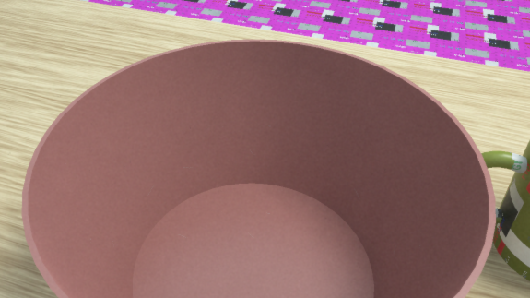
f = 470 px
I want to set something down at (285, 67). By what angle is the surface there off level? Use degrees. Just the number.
79
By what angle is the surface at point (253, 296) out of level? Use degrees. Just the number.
0
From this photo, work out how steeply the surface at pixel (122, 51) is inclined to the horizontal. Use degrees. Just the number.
0
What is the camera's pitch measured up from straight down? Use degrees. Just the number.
48
